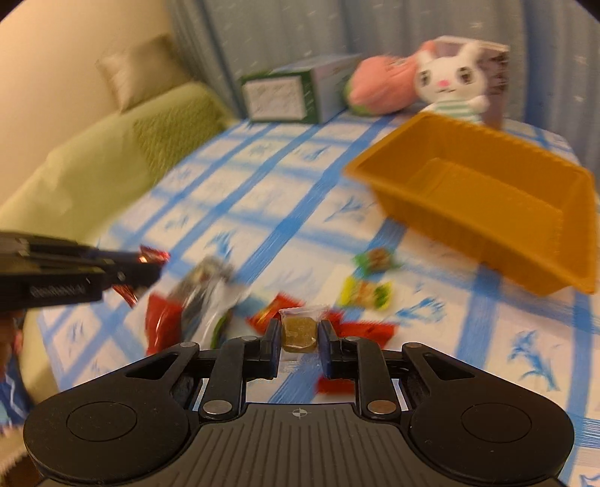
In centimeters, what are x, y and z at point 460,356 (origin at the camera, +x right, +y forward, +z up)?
(12.9, 18.9, -7.7)

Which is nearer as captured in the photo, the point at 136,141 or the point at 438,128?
the point at 438,128

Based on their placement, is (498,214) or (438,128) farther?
(438,128)

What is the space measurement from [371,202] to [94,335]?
39.1cm

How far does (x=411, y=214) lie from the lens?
10.56 inches

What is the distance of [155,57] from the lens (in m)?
1.08

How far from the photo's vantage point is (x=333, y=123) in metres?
0.54

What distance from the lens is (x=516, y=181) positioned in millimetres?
285

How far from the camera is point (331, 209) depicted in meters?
0.34

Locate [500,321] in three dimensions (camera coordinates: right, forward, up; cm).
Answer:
(17.7, 19.7, -5.4)

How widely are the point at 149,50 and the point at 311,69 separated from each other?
4.266ft

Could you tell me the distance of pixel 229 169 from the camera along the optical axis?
0.48m

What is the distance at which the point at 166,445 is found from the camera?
42mm

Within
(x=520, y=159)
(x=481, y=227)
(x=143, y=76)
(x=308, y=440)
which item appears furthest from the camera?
(x=143, y=76)

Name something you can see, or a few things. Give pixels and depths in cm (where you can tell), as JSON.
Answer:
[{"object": "green-covered sofa", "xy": [105, 161], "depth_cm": 103.2}, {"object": "silver bag", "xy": [204, 292], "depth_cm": 26.1}, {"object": "clear-wrapped brown candy", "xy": [299, 330]}]

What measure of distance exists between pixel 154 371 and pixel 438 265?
10.12 inches

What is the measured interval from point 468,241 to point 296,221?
19.8 centimetres

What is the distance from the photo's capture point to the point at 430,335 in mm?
208
